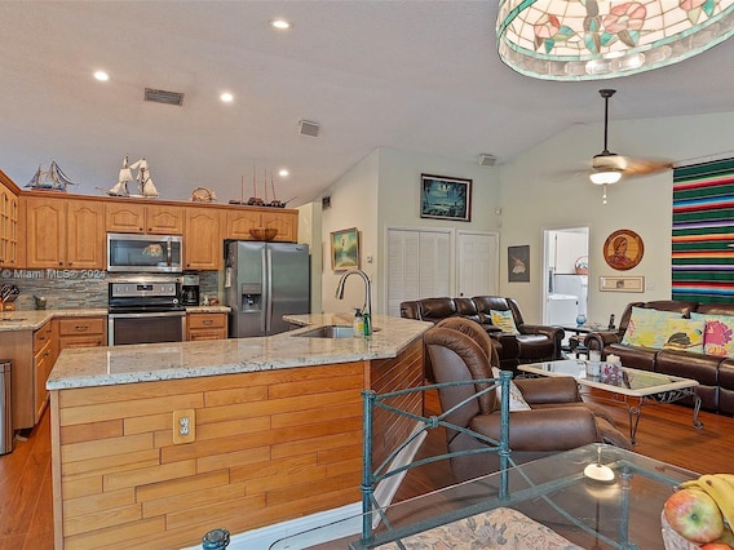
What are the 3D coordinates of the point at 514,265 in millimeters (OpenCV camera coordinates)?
(2383, -156, 7559)

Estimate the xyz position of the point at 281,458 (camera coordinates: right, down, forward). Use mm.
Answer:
(-391, 836, 2095)

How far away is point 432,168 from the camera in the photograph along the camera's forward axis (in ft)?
23.2

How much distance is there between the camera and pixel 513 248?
24.9 ft

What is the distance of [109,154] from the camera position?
589 centimetres

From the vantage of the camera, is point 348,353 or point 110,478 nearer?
point 110,478

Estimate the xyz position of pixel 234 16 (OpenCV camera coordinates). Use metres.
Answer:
(-0.97, -1.89, 3.35)

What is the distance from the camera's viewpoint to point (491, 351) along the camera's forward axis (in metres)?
3.15

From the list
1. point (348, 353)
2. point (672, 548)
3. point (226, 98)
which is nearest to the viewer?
point (672, 548)

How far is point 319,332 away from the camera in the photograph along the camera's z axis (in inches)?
139

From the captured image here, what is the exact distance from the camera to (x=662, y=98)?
4910 mm

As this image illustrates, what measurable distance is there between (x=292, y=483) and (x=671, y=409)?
395 cm

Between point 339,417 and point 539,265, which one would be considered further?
point 539,265

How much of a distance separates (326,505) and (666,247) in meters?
5.35

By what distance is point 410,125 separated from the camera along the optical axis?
5971mm

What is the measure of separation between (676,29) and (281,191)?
22.2 feet

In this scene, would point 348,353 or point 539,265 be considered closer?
point 348,353

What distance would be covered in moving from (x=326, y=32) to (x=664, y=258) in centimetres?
475

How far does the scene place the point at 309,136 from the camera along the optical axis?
19.5 feet

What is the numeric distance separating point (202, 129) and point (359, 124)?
1925mm

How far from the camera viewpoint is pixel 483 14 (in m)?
3.22

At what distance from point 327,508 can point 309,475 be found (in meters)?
0.20

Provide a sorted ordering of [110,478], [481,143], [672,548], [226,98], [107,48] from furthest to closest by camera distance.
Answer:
[481,143] → [226,98] → [107,48] → [110,478] → [672,548]
